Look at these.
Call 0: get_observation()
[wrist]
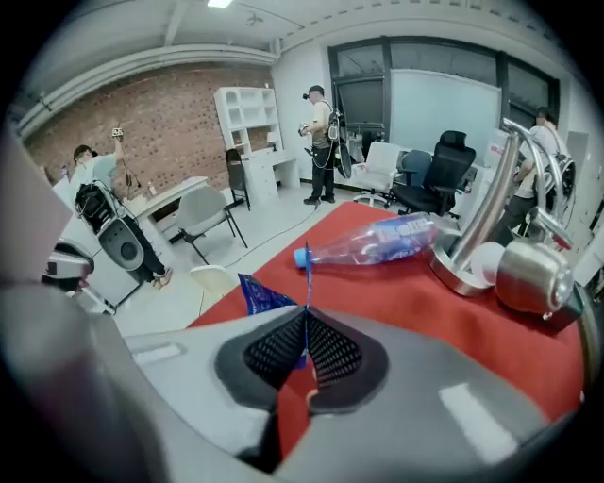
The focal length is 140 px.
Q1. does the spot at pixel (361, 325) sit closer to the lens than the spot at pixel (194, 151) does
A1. Yes.

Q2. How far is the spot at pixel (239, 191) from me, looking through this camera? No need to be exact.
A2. The spot at pixel (239, 191) sits about 7 ft away.

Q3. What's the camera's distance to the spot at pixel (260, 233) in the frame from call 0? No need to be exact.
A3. It's 5 ft away.

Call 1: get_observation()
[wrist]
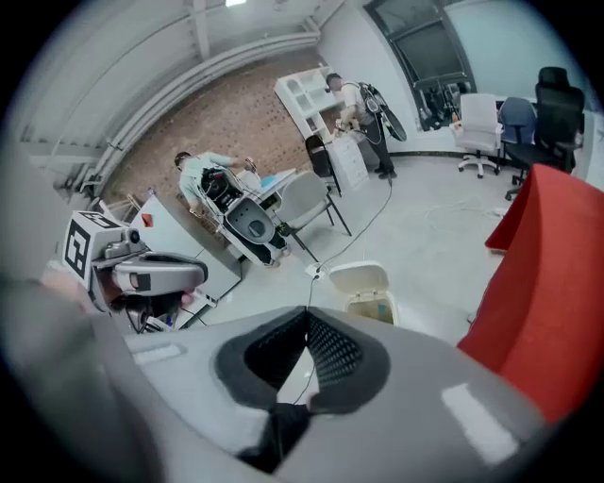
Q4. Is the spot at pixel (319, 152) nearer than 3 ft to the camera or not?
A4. No.

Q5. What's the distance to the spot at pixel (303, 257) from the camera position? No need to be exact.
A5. It's roughly 5 ft from the lens.

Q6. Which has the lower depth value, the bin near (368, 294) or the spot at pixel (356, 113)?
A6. The bin near (368, 294), I think.

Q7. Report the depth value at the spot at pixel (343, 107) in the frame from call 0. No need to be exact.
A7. The spot at pixel (343, 107) in the frame from call 0 sits about 6 ft away.

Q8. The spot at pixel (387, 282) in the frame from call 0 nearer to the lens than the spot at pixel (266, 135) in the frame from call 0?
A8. Yes.

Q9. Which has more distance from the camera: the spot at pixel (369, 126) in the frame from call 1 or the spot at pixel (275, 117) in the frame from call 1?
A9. Probably the spot at pixel (275, 117) in the frame from call 1.

